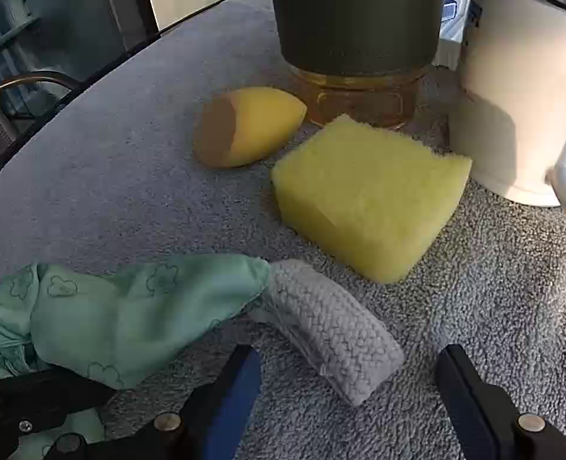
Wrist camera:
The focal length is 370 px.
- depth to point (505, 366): 0.105 m.
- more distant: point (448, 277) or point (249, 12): Point (249, 12).
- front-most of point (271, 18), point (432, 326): Point (432, 326).
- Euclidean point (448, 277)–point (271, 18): 0.335 m.
